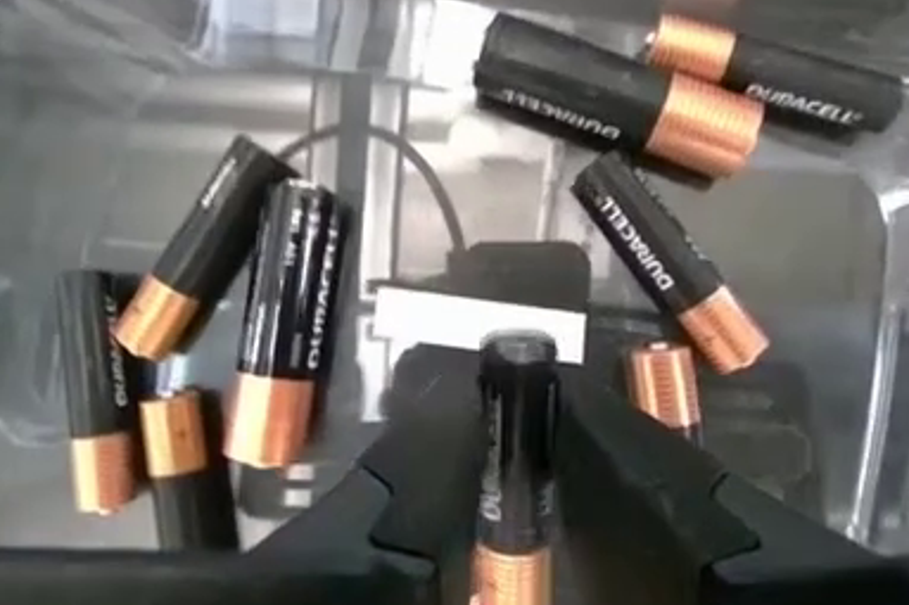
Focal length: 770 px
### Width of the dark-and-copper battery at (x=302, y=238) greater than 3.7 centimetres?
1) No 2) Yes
1)

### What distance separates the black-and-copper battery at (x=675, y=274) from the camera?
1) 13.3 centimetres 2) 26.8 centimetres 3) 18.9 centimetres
1)

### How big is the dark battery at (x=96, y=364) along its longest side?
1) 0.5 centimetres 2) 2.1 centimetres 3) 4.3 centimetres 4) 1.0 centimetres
3)

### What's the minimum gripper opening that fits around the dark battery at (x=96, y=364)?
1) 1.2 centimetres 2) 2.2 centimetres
1)

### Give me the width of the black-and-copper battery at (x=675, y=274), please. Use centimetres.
1.1 centimetres

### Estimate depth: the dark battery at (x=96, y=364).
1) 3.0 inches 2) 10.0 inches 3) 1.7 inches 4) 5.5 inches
4)

